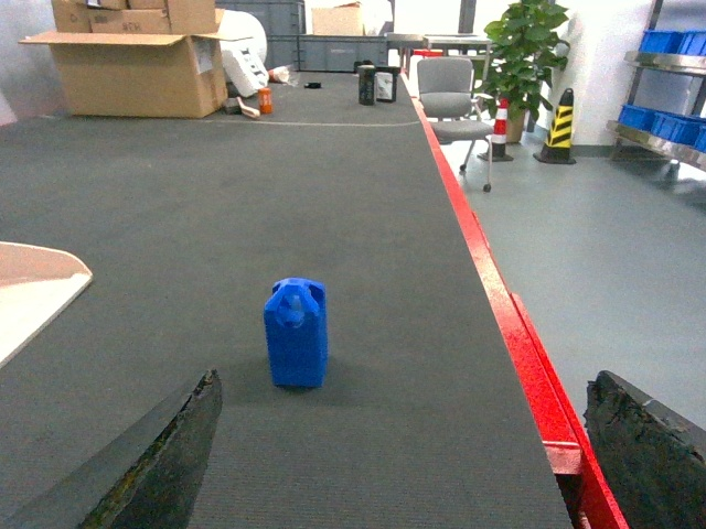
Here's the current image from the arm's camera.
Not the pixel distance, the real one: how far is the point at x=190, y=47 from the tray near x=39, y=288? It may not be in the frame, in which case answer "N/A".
44.2in.
